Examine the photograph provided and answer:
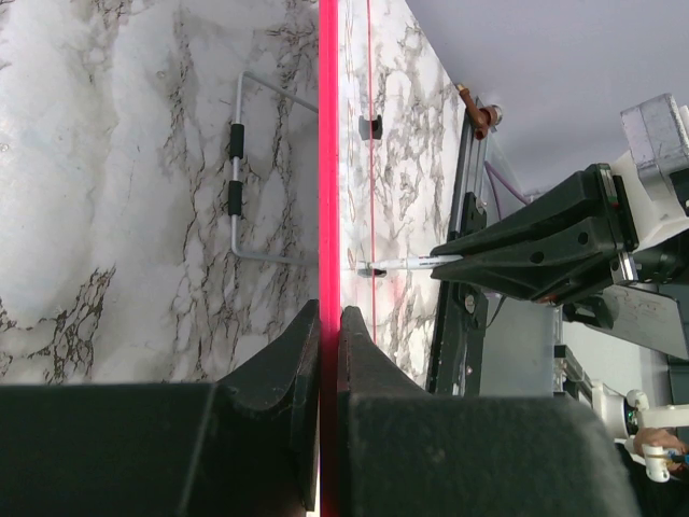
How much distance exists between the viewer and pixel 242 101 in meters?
0.346

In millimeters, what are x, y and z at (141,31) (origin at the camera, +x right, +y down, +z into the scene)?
(-140, -157, 283)

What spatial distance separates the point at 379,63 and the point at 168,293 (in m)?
0.404

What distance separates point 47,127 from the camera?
23.3 cm

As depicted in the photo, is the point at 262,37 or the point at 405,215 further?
the point at 405,215

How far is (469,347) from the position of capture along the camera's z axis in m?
0.616

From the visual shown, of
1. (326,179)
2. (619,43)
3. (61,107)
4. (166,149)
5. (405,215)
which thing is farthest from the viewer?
(619,43)

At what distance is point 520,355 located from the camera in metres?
0.788

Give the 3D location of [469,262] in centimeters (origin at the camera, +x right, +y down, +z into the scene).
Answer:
(8.9, -0.1, 30.6)

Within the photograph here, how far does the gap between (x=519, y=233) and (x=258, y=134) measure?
22.3 centimetres

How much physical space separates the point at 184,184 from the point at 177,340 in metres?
0.108

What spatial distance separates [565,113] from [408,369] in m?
0.581

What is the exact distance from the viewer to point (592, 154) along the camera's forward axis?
0.832m

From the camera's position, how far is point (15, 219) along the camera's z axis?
21.6 cm

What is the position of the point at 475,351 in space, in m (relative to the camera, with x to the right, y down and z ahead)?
(0.191, 0.132, 0.630)

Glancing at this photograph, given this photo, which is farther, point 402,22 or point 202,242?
point 402,22

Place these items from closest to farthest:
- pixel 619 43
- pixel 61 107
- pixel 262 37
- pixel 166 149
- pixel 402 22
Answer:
pixel 61 107 < pixel 166 149 < pixel 262 37 < pixel 402 22 < pixel 619 43

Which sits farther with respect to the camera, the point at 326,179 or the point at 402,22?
the point at 402,22

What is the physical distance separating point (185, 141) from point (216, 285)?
10.6cm

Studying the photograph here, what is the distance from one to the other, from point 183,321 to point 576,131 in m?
0.798

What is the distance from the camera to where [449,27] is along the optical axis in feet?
2.181

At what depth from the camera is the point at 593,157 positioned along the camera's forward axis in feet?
2.746

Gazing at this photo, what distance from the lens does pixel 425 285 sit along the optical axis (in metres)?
0.546
